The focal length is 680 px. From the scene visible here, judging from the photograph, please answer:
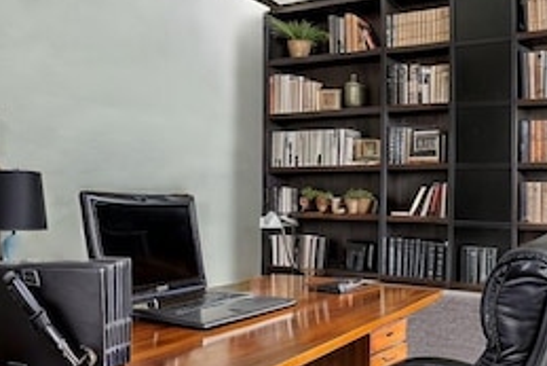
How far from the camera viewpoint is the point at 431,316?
438 centimetres

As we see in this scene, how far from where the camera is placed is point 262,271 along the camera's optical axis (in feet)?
18.0

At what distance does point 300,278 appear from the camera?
9.55ft

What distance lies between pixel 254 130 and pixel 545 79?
6.70ft

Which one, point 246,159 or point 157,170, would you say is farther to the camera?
point 246,159

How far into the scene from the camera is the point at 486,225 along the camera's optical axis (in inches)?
182

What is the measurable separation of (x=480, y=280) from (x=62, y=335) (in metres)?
3.86

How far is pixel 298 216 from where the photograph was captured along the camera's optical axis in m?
5.27

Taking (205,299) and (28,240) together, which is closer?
(205,299)

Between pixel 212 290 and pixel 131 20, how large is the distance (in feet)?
7.98

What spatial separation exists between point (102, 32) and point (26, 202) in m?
1.50

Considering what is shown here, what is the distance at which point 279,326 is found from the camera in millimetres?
1796

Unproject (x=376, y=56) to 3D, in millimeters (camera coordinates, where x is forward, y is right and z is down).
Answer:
(5050, 699, -891)

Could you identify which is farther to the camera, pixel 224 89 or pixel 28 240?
pixel 224 89

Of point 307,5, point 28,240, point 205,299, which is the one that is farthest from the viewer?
point 307,5

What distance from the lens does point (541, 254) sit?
130 centimetres

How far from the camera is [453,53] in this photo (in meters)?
4.74

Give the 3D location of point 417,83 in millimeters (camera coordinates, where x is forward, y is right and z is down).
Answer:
(4897, 945, -669)

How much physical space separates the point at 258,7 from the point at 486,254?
254 centimetres

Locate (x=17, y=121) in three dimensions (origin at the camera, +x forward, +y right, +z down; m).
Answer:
(3.46, -1.37, -0.33)

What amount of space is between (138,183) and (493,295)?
3254 millimetres

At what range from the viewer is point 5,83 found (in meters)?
3.40

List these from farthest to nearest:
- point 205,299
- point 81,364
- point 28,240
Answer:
point 28,240 → point 205,299 → point 81,364
